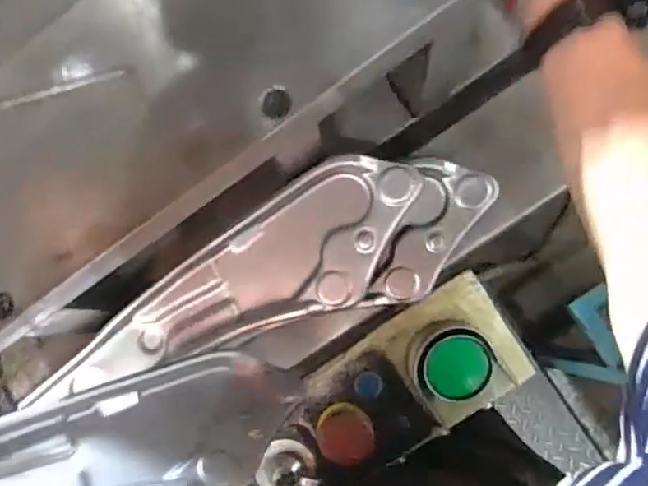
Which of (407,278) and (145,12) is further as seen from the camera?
(407,278)

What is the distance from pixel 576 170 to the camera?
425 millimetres

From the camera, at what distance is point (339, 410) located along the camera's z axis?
623mm

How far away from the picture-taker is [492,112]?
0.602 m

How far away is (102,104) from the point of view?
41.9cm

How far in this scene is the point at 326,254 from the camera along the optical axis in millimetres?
516

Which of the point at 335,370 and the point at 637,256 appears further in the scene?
the point at 335,370

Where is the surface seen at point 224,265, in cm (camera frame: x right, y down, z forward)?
(-11.2, 2.8, 65.1)

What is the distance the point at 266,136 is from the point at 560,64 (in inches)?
7.94

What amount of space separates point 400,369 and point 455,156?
8.92 inches

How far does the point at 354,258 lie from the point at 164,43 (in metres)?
0.220

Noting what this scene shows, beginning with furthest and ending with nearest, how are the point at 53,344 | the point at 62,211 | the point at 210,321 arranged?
the point at 53,344
the point at 210,321
the point at 62,211

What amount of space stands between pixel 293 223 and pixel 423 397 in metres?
0.233

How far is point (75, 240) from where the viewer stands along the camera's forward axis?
16.35 inches

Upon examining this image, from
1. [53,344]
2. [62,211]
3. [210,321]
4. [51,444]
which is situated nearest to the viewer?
[51,444]

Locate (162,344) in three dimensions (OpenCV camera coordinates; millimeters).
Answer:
(-152, 96, 530)

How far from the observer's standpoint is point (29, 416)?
0.378m

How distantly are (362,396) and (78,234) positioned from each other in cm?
34.9

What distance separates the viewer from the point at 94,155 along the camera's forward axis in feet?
1.370

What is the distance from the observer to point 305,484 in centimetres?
59.9

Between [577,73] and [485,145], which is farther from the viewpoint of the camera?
[485,145]

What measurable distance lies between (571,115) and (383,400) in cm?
33.7

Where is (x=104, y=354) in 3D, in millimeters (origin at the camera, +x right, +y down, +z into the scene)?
(-201, 102, 511)
